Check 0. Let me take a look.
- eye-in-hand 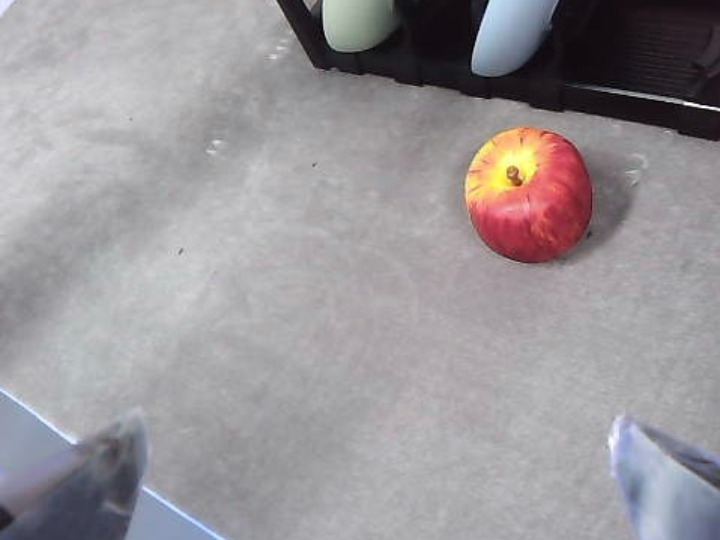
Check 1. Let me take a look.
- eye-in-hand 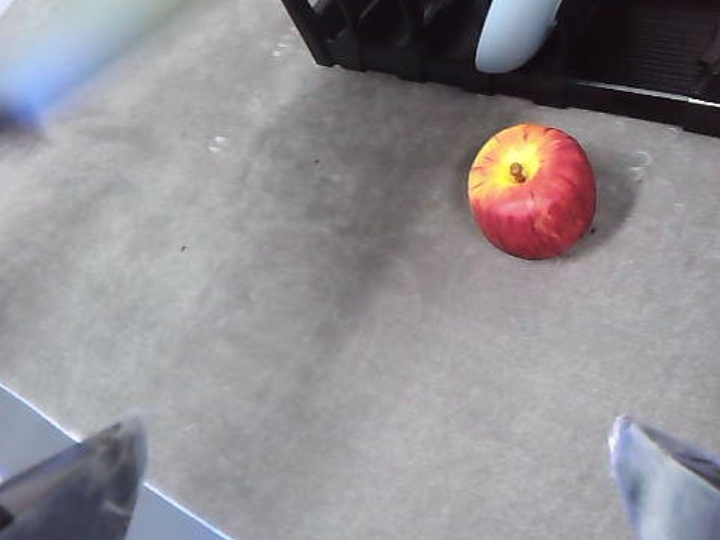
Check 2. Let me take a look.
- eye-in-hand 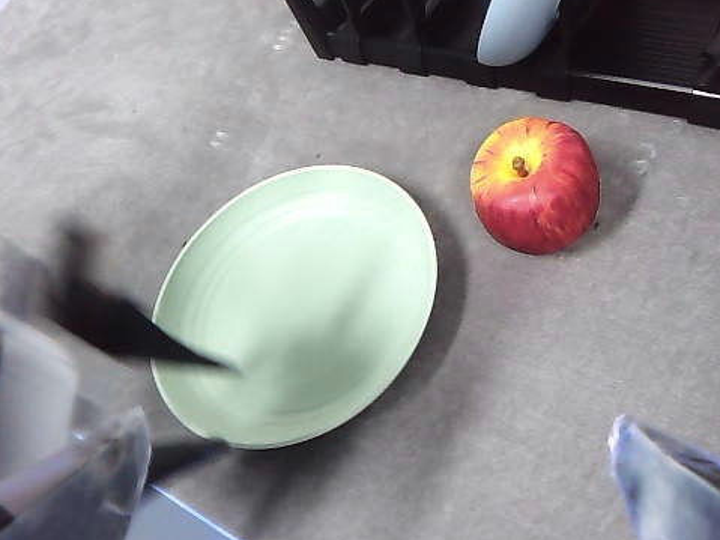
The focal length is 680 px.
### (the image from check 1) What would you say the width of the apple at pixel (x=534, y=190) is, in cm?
6.8 centimeters.

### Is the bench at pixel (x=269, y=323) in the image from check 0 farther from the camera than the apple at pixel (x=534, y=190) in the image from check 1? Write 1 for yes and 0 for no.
1

